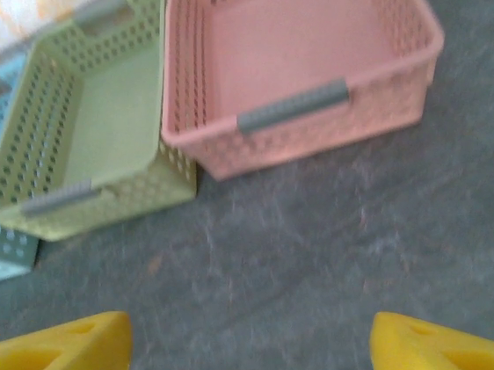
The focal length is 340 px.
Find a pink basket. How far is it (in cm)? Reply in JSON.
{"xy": [279, 76], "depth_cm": 36.9}
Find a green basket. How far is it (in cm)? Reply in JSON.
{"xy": [83, 163], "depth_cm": 43.1}
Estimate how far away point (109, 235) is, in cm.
36.5
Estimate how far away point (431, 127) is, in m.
0.282
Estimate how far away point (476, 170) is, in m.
0.254
